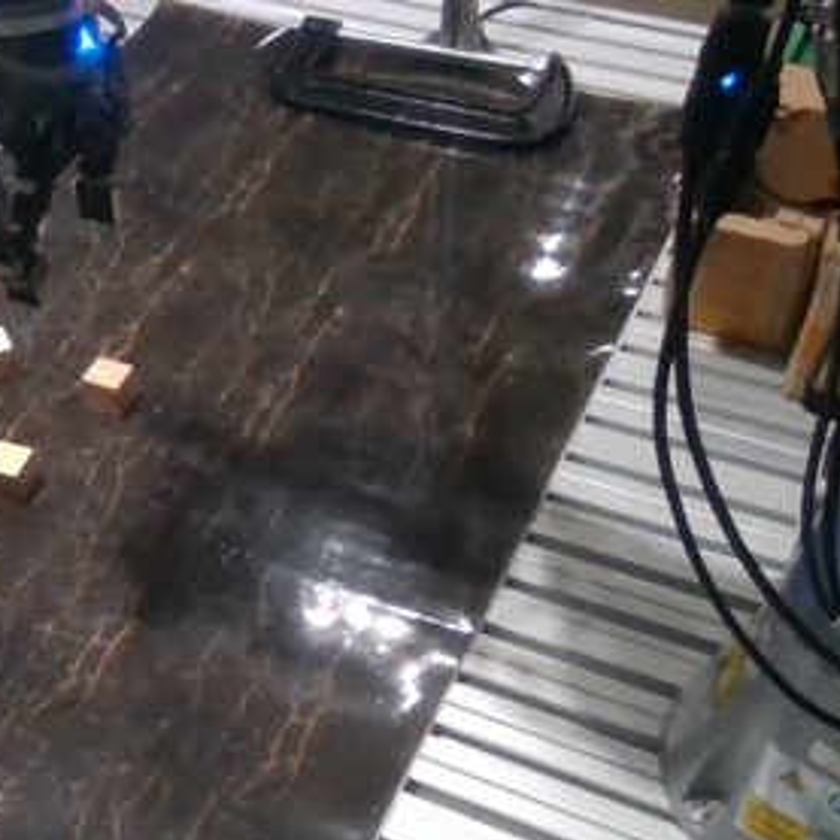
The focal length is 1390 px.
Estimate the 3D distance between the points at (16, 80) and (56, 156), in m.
0.056
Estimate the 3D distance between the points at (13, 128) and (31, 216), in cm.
5.3
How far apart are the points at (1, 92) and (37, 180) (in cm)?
5.4
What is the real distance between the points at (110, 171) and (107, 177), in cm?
0.4
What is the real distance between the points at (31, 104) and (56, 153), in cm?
4.0
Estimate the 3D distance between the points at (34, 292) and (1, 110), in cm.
11.0
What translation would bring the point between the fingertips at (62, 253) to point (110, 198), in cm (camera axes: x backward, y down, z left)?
-1.0, -3.5, -2.8
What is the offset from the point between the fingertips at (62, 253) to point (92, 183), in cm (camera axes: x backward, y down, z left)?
-0.8, -4.4, -1.7
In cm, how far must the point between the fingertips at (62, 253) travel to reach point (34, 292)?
4.8
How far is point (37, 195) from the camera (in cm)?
76.3
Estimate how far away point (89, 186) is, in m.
0.851
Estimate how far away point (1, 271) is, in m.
0.790
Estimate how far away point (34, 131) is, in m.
0.752
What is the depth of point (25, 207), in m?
0.765
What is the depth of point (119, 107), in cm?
82.2
